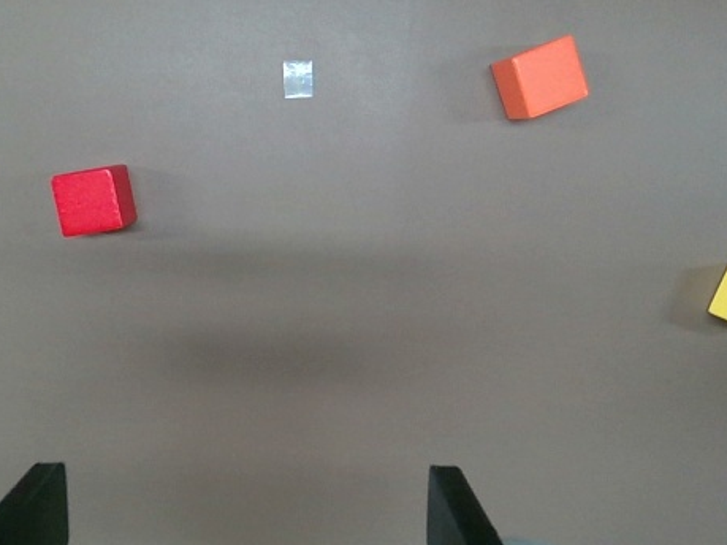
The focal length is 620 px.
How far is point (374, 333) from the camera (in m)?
0.551
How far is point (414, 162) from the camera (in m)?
0.523
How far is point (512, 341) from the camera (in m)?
0.556
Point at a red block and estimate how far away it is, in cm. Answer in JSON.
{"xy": [95, 201], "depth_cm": 47.2}
